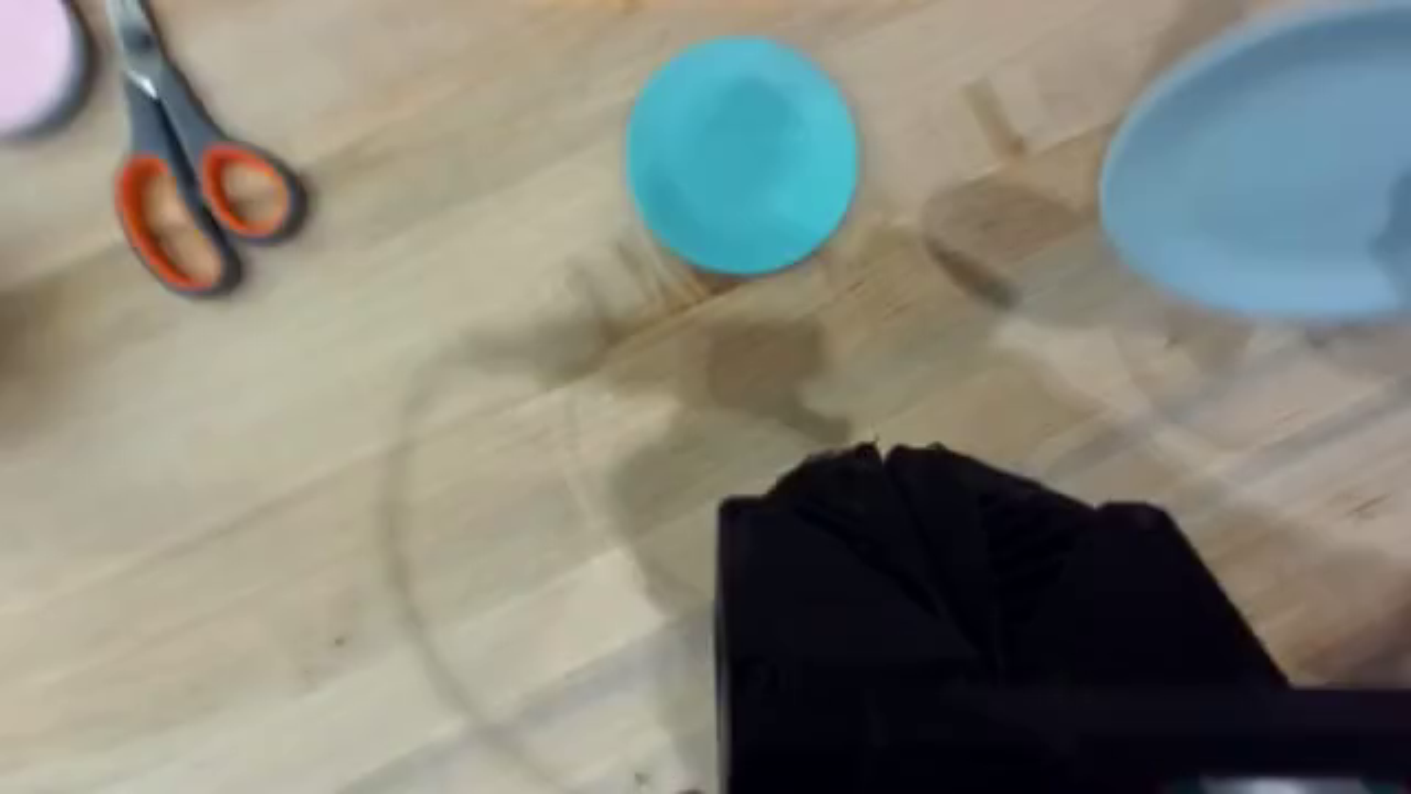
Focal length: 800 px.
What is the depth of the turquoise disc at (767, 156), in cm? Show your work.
Actual size ≈ 11.5 cm
Endpoints: (627, 156), (858, 156)
Size in the image = 858 - 627 = 231 px
Depth = focal length * actual size / size in the image = 800 * 11.5 / 231 = 39.8 cm
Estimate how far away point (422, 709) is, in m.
0.393
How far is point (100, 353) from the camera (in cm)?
38.0
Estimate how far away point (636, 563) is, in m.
0.400
